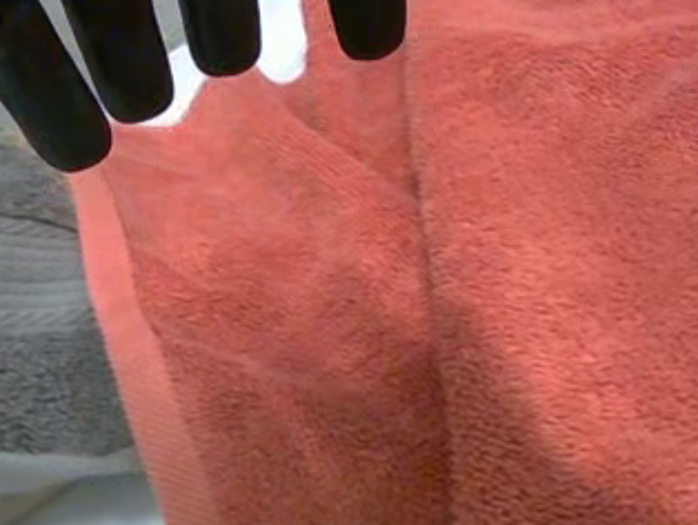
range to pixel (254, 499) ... 22.1 cm
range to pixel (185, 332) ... 27.1 cm
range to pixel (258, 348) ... 26.3 cm
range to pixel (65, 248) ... 28.6 cm
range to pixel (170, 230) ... 32.2 cm
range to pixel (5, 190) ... 28.3 cm
